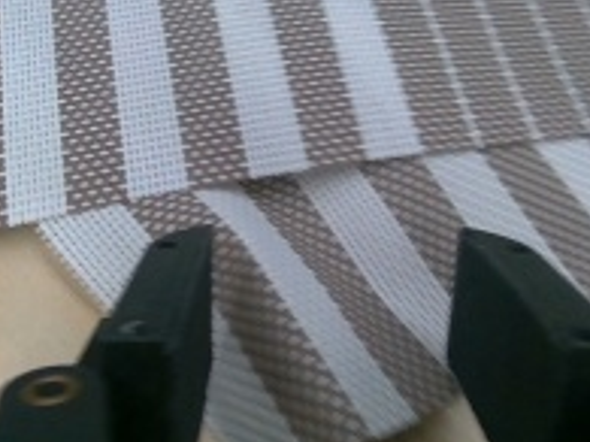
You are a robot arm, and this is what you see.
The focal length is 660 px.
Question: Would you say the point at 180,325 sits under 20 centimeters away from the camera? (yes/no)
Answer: yes

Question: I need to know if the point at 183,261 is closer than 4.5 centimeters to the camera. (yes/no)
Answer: no

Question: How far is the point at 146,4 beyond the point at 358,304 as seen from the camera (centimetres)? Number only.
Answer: 2.8

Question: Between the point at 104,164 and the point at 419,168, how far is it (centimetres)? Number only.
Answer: 6.4

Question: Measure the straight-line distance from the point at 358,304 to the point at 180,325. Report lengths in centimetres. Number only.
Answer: 5.7

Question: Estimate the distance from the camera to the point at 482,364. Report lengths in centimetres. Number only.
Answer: 8.6

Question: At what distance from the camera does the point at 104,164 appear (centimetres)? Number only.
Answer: 13.3

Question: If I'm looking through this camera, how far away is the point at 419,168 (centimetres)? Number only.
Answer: 13.7

